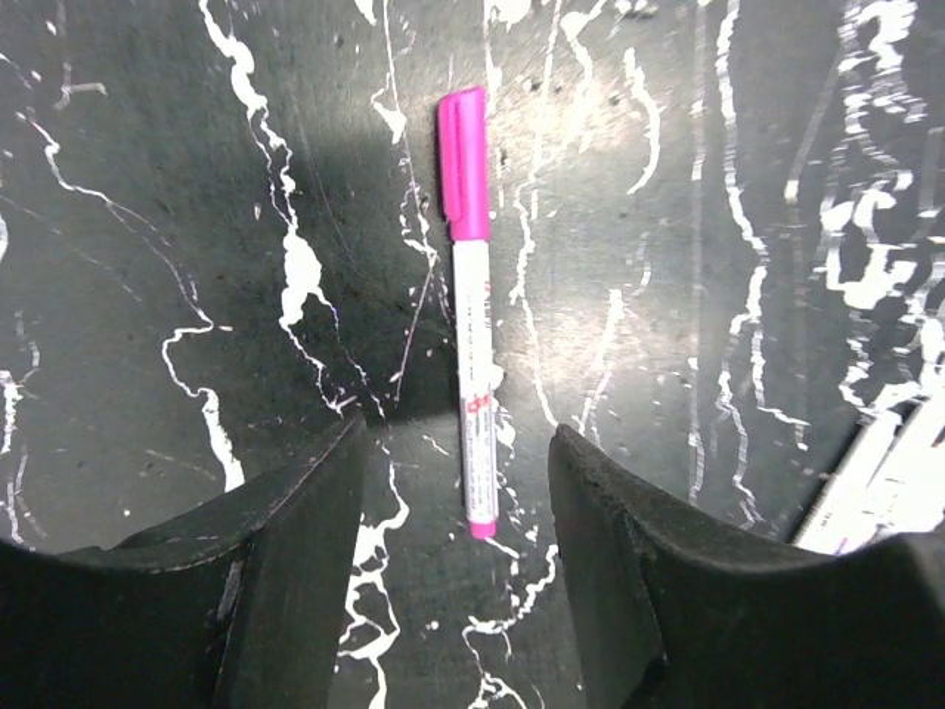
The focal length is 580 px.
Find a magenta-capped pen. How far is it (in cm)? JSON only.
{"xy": [461, 110], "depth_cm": 15.5}
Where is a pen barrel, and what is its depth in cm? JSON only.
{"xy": [470, 254], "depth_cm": 16.8}
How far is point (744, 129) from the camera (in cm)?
17.7
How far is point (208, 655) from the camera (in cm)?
6.2
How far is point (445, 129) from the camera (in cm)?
15.8
